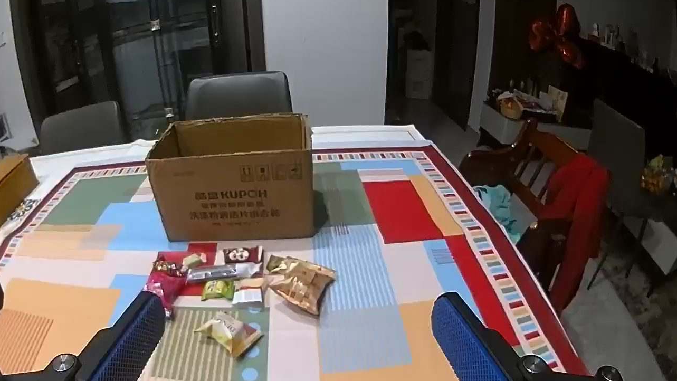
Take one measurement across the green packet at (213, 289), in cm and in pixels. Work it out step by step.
Real size ≈ 4.3 cm
Edge pixels: (202, 289), (235, 289)
Apparent size = 235 - 202 = 33 px
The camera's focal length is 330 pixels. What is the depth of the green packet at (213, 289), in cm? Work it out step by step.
Depth = focal length × real size / apparent size = 330 × 4.3 / 33 = 43.0 cm
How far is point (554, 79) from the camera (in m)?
1.995
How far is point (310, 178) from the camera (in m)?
0.431
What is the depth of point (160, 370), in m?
0.305
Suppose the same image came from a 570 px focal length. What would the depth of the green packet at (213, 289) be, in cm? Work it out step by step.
Depth = focal length × real size / apparent size = 570 × 4.3 / 33 = 74.3 cm
